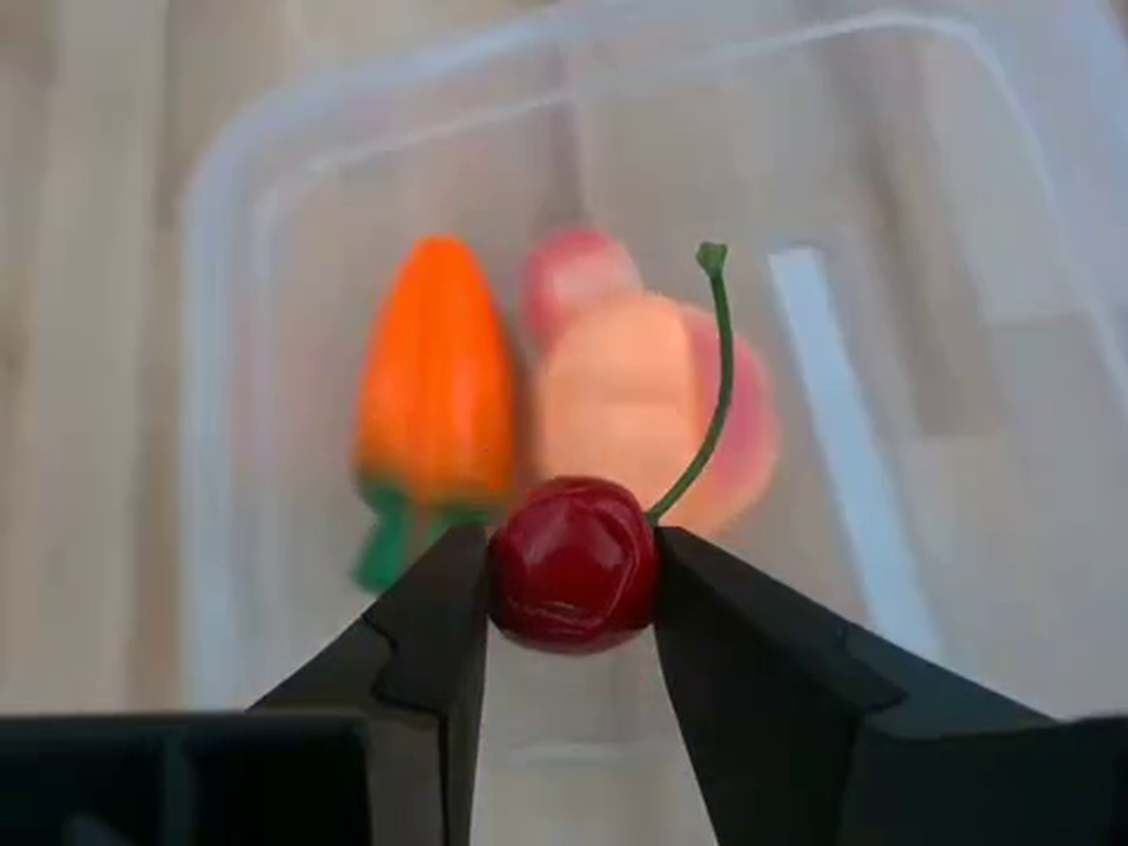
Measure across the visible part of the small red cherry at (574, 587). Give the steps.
Physical span ~ 2.3 cm
Endpoints: (574, 478), (574, 652)
Apparent span = 652 - 478 = 174 px
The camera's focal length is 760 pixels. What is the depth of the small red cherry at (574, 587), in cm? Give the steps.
Depth = focal length * physical span / apparent span = 760 * 2.3 / 174 = 10.0 cm
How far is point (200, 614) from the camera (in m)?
0.209
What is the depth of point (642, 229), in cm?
20.6
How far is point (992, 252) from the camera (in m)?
0.183
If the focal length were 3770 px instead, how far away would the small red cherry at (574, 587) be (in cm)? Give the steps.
Depth = focal length * physical span / apparent span = 3770 * 2.3 / 174 = 49.8 cm
